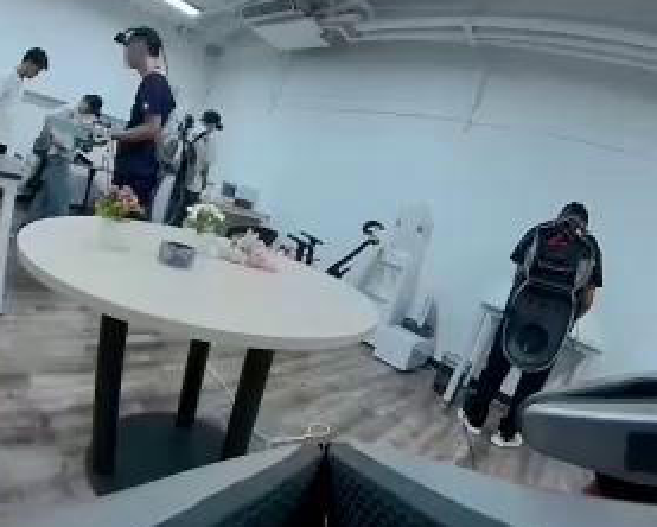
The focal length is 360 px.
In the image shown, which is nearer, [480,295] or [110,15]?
[480,295]

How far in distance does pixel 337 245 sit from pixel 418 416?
2092 millimetres

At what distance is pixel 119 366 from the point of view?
36.10 inches

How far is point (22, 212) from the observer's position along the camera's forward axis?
344.7cm

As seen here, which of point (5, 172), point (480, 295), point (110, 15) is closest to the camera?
point (5, 172)

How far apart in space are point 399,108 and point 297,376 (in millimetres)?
2866

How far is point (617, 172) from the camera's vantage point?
2.391 metres

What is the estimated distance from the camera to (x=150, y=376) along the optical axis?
5.386 feet

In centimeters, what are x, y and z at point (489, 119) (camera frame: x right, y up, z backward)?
(146.8, 131.4, -301.9)

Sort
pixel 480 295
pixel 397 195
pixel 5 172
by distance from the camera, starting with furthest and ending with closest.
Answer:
pixel 397 195 > pixel 480 295 > pixel 5 172

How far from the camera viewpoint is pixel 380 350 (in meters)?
2.953

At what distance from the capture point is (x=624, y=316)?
2265 millimetres

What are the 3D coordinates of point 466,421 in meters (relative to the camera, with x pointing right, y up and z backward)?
(0.933, -1.060, -2.220)

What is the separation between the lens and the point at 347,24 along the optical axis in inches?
133.00

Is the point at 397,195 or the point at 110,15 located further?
the point at 110,15

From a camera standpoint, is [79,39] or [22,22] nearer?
[22,22]

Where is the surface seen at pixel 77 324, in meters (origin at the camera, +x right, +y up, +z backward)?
(-1.486, -0.351, -1.846)

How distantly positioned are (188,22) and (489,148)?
471.8 centimetres

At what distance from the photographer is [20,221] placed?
312.0 centimetres

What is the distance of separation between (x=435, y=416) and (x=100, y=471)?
192.0cm

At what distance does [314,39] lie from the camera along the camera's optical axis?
12.803ft

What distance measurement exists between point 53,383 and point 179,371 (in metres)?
0.639

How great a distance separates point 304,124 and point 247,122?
3.606 feet
